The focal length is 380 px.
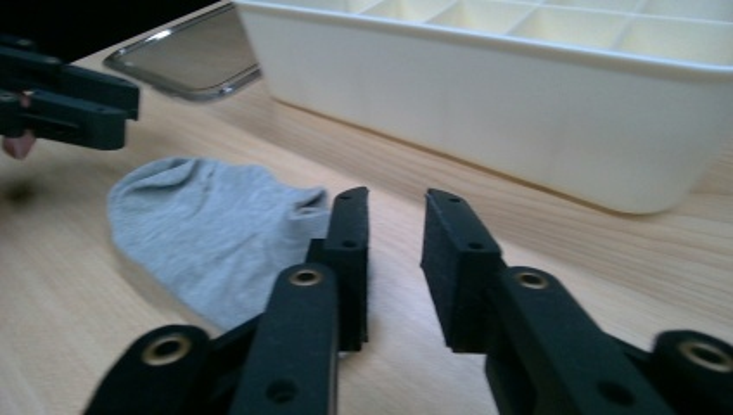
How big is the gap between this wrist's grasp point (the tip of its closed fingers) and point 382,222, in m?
0.08

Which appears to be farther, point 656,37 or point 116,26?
point 116,26

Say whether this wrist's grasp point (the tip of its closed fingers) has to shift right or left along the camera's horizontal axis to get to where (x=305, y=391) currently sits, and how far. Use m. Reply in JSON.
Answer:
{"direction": "left", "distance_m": 0.016}

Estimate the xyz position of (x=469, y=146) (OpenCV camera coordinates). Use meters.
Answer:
(0.056, -0.033, 0.205)

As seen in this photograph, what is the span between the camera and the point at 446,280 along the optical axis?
0.263 feet

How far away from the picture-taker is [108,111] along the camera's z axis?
0.19 m

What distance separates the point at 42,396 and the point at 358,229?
0.528 ft

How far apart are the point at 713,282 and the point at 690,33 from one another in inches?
5.99

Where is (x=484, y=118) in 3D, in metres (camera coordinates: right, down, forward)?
(0.059, -0.044, 0.186)

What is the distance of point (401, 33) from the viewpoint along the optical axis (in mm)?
182

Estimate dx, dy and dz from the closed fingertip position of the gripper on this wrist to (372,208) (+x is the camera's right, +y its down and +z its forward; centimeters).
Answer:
(-0.5, -0.6, 9.1)

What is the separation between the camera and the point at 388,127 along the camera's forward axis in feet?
0.77

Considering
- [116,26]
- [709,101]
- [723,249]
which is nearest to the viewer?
[709,101]

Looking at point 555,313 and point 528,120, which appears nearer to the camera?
point 555,313

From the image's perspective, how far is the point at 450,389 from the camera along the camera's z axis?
5.27 inches

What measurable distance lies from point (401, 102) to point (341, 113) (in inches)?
2.18

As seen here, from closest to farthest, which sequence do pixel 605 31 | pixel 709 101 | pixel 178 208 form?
pixel 709 101 < pixel 178 208 < pixel 605 31

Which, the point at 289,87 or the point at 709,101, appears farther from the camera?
the point at 289,87

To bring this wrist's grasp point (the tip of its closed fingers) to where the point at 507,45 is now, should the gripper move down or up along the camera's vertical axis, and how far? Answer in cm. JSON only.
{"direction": "up", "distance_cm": 7.3}

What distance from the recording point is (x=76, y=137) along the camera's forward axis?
195 millimetres

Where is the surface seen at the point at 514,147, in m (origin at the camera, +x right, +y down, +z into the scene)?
(0.074, -0.030, 0.187)

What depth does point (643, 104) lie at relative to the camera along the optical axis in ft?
0.46

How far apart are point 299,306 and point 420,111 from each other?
169mm

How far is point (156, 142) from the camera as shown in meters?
0.28

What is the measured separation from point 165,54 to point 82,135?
9.58 inches

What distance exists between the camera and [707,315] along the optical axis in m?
0.14

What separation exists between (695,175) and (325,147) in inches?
7.47
